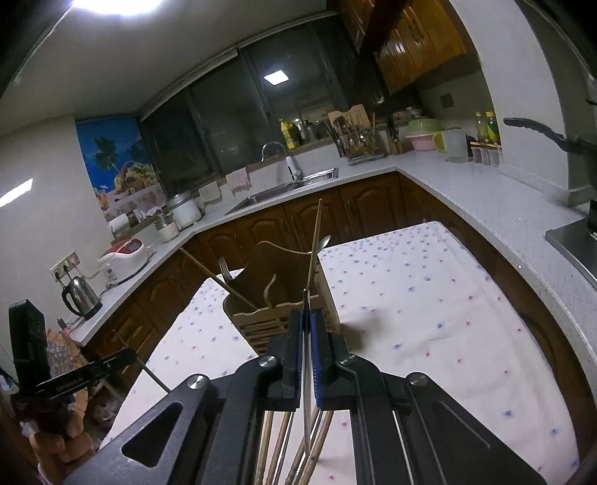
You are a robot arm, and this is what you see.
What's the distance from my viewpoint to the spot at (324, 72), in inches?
58.0 in
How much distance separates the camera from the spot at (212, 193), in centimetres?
194.2 cm
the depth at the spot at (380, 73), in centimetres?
139.8 cm
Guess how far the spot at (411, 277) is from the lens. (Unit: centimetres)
42.1 cm
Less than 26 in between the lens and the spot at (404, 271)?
Yes
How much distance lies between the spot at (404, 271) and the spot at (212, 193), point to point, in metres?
1.923 m
